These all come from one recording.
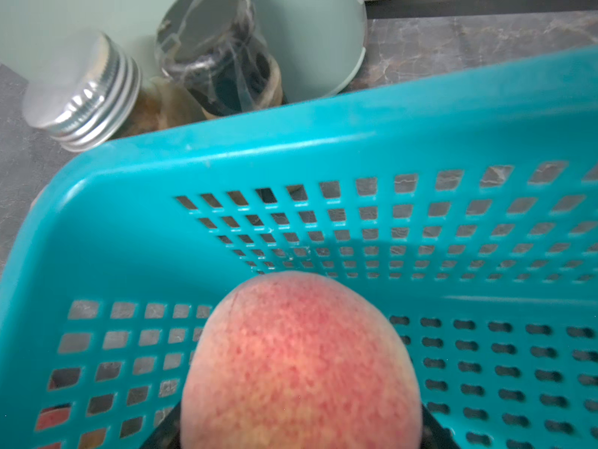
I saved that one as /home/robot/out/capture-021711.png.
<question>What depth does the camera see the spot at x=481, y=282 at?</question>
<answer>11.8cm</answer>
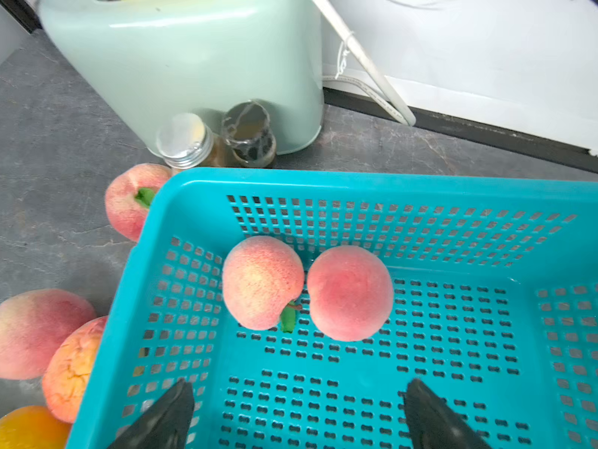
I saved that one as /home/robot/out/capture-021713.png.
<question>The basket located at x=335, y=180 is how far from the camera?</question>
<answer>17.9cm</answer>
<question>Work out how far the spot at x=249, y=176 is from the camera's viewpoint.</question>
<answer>18.7cm</answer>
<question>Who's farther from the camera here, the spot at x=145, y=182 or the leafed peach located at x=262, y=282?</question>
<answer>The spot at x=145, y=182</answer>
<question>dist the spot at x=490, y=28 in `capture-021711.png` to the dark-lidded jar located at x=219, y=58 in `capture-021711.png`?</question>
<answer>19.5cm</answer>
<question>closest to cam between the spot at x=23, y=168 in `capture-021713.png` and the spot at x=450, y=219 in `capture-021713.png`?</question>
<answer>The spot at x=450, y=219 in `capture-021713.png`</answer>
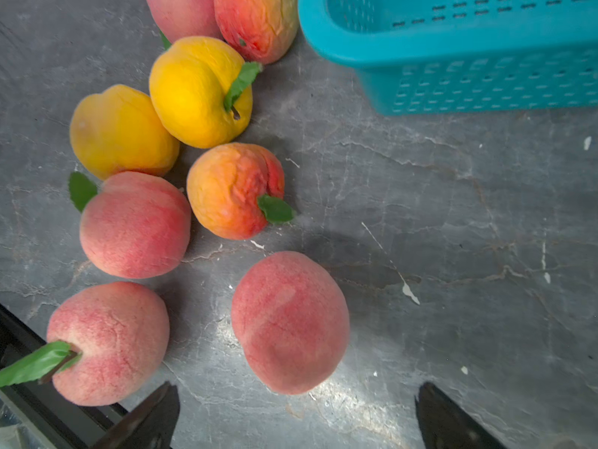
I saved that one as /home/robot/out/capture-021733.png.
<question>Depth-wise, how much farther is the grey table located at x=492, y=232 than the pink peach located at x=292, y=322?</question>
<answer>4.4cm</answer>
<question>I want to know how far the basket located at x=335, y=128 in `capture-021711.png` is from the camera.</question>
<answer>6.0cm</answer>
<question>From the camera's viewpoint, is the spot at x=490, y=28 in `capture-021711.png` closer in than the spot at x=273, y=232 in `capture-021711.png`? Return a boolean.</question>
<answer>False</answer>
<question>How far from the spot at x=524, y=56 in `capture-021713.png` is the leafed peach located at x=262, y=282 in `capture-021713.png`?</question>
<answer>35.0cm</answer>
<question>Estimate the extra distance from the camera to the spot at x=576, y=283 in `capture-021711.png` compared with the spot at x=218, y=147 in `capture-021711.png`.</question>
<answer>3.8cm</answer>
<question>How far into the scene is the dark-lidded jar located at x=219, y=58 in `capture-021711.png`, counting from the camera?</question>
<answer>8.5cm</answer>
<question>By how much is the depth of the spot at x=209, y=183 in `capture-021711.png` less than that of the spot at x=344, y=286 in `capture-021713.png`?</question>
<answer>10.3cm</answer>
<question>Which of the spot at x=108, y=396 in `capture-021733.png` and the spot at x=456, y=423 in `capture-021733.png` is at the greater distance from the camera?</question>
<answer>The spot at x=108, y=396 in `capture-021733.png`</answer>
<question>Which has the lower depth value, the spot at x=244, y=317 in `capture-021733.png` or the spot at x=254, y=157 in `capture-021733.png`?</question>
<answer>The spot at x=244, y=317 in `capture-021733.png`</answer>
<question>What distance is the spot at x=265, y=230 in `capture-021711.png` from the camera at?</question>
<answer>10.2cm</answer>
